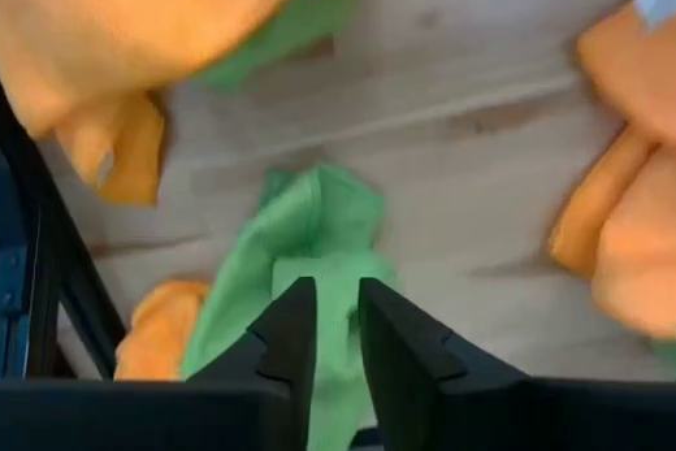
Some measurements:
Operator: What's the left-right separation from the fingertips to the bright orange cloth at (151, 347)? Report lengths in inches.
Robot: 4.1 inches to the left
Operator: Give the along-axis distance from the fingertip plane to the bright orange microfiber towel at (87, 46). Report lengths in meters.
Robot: ~0.084 meters
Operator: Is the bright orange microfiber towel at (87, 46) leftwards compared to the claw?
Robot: Yes
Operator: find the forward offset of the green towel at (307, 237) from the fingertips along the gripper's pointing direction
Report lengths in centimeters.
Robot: ~11.8 centimeters
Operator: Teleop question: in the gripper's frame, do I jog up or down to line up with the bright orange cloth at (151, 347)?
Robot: Down
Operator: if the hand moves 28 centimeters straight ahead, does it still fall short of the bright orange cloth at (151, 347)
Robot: No
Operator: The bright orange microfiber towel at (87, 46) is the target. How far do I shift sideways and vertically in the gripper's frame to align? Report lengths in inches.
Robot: 3.8 inches to the left, 2.6 inches up
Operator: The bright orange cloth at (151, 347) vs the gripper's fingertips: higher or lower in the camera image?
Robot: Lower
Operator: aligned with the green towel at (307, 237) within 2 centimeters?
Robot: No
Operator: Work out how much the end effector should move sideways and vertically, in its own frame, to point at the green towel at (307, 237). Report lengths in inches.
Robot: 0.3 inches to the left, 1.1 inches down
